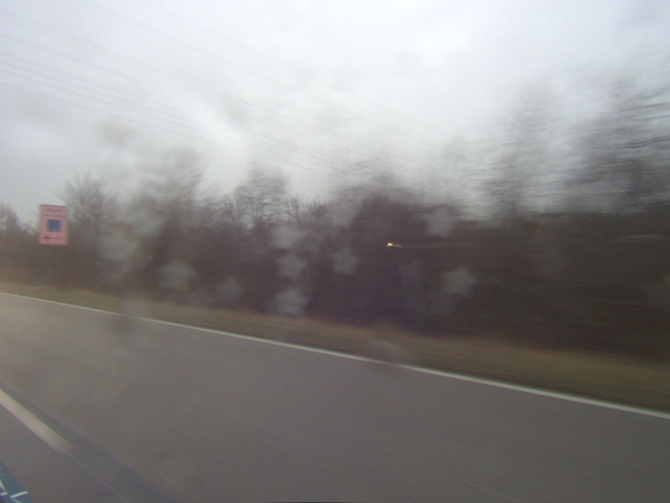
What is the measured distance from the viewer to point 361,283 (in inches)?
463

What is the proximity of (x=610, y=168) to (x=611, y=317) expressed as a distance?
4162 mm

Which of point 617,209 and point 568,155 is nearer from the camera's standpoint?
point 568,155

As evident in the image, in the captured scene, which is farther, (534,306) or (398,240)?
(398,240)

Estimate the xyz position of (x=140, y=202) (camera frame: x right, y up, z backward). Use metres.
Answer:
(-9.71, 2.36, -20.37)

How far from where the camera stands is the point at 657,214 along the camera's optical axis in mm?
9492

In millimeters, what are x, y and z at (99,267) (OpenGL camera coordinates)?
(-14066, -905, -24282)

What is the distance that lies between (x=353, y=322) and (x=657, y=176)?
27.9 feet

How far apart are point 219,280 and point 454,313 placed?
9492 mm

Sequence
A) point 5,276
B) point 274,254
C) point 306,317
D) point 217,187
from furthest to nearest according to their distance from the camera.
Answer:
point 5,276 > point 217,187 > point 274,254 > point 306,317

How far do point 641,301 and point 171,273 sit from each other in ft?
54.4

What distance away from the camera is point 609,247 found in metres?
9.53

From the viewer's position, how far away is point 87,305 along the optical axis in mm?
14092

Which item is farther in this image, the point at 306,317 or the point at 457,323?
the point at 306,317

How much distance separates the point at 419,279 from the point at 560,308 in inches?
185

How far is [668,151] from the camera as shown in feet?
34.4

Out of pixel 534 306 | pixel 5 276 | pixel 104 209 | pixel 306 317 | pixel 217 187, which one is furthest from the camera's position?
pixel 5 276

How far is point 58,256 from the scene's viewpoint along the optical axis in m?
28.4

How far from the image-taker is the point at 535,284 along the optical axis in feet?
29.8

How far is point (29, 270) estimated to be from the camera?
104 feet

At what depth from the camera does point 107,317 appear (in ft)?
36.2

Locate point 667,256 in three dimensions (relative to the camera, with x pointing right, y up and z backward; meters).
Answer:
(6.37, -0.09, -8.33)

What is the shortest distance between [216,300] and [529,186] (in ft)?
36.9
